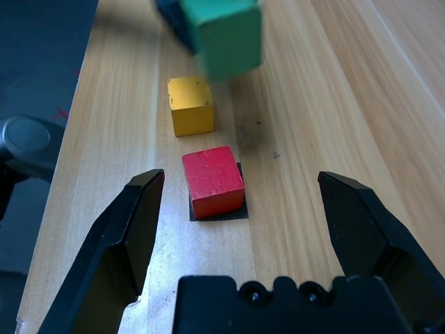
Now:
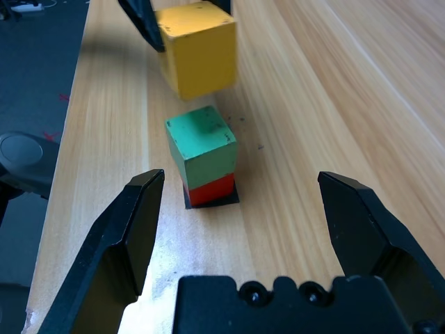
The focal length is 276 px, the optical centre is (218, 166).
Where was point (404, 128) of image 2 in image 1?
[439, 144]
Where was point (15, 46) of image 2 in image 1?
[33, 17]
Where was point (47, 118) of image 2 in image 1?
[62, 93]
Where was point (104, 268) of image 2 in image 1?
on the gripper
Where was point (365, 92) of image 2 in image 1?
[398, 98]
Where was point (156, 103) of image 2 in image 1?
[167, 97]
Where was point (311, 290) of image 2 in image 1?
on the gripper
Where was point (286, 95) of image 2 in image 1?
[308, 97]
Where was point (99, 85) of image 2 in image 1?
[107, 74]
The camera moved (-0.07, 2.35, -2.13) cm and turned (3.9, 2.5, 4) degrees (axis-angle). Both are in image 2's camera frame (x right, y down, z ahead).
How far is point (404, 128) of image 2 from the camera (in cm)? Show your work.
Same point in image 1: (439, 144)
Lens distortion: small
Without the rotation = (439, 144) rotated by (-3.9, -2.5, -4) degrees = (418, 149)
Parallax in y = 149 - 128 = 21 px
Pixels from centre = 149 - 166 = -17 px
Depth = (focal length · move down - pixels from centre · move ahead) / parallax = (276 · 2.35 - (-17) · (-2.13)) / 21 = (648.6 - 36.21) / 21 = 612.39 / 21 = 29.2 cm
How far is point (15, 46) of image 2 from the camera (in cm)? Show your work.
Same point in image 1: (33, 17)
Lens distortion: small
Without the rotation = (33, 17) rotated by (-3.9, -2.5, -4) degrees = (12, 50)
Parallax in y = 50 - 46 = 4 px, too small to triangulate
Depth ≈ 163.2 cm
